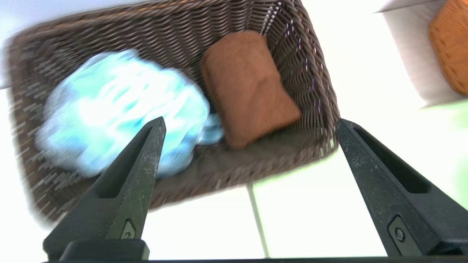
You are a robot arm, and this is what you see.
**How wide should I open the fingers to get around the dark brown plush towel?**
Around 0.089 metres.

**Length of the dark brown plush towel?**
Around 0.131 metres.

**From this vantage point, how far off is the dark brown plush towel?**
Around 0.276 metres.

